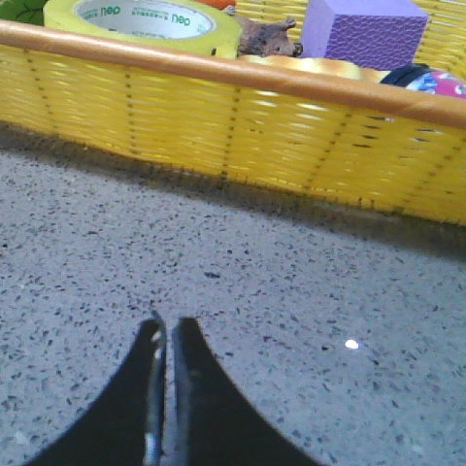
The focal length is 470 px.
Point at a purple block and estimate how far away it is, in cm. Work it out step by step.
Pixel: (363, 33)
Opposite edges: (302, 34), (422, 34)
Size in the image = 422 − 302 = 120 px
True size ≈ 8.0 cm
Distance from the camera = focal length × true size ÷ size in the image = 470 × 8.0 ÷ 120 = 31.3 cm
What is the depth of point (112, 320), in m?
0.17
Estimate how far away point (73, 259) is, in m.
0.19
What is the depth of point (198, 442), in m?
0.07
